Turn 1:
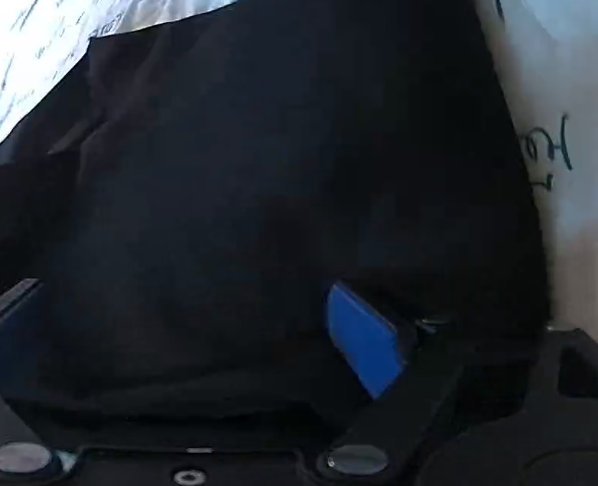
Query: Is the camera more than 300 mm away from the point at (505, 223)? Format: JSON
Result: {"answer": false}
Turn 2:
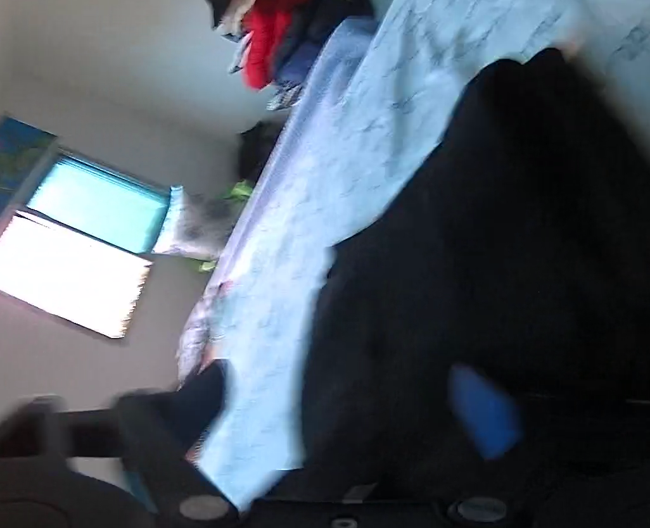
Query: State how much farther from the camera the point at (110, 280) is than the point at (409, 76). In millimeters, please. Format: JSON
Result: {"answer_mm": 2108}
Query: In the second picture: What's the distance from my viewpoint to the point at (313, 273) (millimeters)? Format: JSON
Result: {"answer_mm": 477}
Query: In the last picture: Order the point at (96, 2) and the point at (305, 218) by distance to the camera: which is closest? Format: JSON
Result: {"answer": "point at (305, 218)"}
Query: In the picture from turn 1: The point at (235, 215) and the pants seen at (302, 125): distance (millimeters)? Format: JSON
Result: {"answer_mm": 36}
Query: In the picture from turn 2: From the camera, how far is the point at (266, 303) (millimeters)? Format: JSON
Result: {"answer_mm": 686}
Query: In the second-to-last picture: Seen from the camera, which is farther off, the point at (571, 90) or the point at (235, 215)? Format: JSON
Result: {"answer": "point at (235, 215)"}
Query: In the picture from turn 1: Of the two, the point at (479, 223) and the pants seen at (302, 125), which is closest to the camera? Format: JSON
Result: {"answer": "point at (479, 223)"}
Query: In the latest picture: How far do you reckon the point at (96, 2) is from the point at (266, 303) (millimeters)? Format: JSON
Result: {"answer_mm": 2743}
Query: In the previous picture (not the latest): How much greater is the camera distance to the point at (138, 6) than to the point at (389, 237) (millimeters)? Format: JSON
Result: {"answer_mm": 202}
